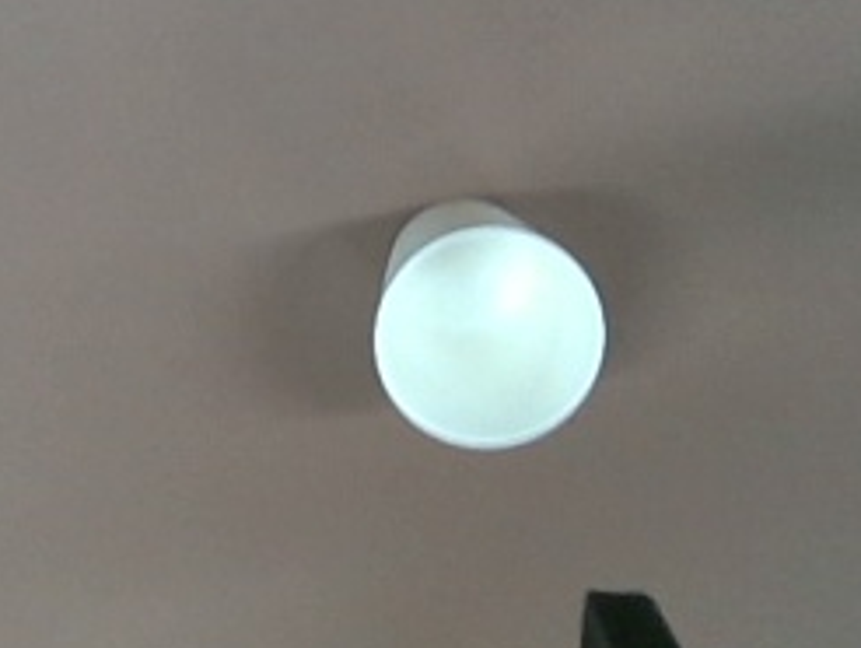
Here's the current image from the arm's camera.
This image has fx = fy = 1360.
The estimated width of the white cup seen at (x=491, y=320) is 7.8 cm.
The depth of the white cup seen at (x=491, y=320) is 45.5 cm.
